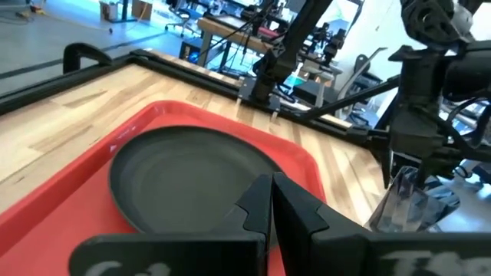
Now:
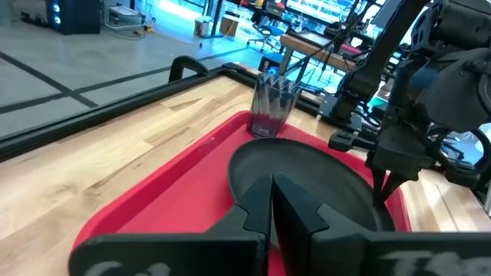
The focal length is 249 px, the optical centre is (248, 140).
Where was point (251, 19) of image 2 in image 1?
[166, 2]
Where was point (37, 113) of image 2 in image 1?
out of view
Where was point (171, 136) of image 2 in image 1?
[68, 137]
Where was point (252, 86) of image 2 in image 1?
[166, 73]
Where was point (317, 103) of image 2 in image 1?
[236, 87]
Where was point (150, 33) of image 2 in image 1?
[41, 16]
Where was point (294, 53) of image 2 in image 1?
[215, 37]
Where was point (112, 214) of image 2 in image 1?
out of view
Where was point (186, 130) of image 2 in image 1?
[88, 129]
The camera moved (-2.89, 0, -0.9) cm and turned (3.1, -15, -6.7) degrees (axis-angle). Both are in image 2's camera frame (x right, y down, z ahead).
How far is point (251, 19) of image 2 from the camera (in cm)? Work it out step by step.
Same point in image 1: (166, 2)
Lens distortion: small
With the camera's turn undone = (166, 2) rotated by (-3.1, 15, 6.7) degrees = (250, 20)
Shift in x = 250 − 251 = -1 px, too small to triangulate
Estimated depth ≈ 419.2 cm
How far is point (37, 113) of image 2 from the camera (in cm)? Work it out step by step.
Same point in image 1: out of view, so can't triangulate
Estimated depth ≈ 164.3 cm
